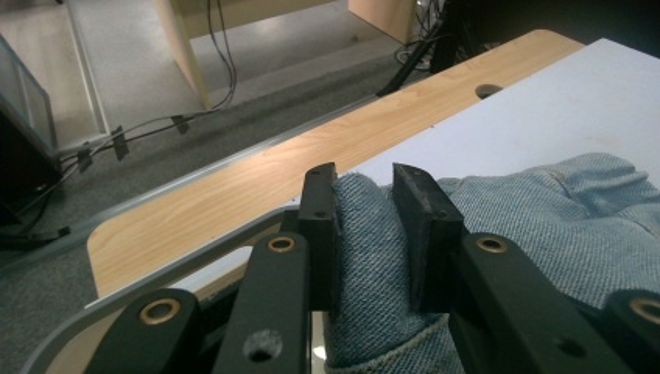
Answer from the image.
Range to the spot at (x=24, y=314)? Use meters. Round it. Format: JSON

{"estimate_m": 0.98}

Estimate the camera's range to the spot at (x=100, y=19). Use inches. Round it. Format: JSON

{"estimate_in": 88}

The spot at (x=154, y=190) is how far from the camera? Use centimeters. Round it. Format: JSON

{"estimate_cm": 127}

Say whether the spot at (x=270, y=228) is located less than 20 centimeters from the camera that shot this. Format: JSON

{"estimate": false}

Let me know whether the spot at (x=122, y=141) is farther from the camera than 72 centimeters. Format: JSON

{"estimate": true}

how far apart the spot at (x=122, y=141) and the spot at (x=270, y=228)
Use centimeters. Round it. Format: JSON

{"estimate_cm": 152}

